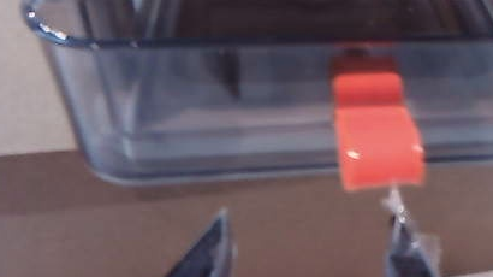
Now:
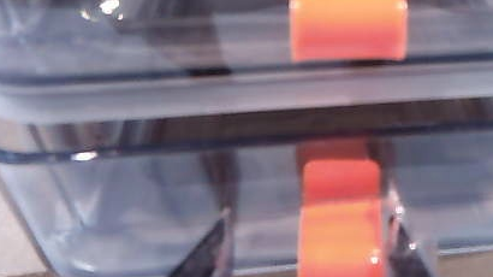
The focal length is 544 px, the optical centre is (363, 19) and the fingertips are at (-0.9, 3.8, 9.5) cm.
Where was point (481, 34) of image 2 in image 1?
out of view
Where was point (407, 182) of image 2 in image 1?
[417, 91]
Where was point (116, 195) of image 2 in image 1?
[154, 90]
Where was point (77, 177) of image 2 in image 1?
[118, 68]
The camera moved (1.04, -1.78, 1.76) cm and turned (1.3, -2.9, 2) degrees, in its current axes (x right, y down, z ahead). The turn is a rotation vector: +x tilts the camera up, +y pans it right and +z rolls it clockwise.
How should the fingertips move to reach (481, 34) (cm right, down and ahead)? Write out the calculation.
Match in image 1: out of view, so can't triangulate
Depth ≈ 9.9 cm
Right of the camera = (x − centre x) × depth / focal length = (481 − 363) × 9.9 / 544 = 2.1 cm
Down from the camera = (y − centre y) × depth / focal length = (34 − 19) × 9.9 / 544 = 0.3 cm
From the fingertips = (right, down, depth) − fingertips = (2.1, 0.3, 9.9) − (-0.9, 3.8, 9.5) = (3.0, -3.5, 0.4) cm
Between the fingers? no
